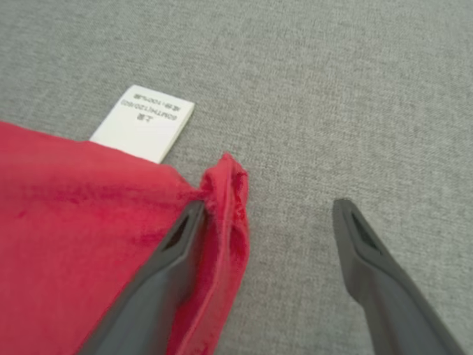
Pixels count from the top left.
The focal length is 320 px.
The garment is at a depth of 9.6 cm.
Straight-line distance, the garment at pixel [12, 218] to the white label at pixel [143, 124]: 5.2 cm.
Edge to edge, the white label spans 2.8 cm.
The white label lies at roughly 11.7 cm from the camera.
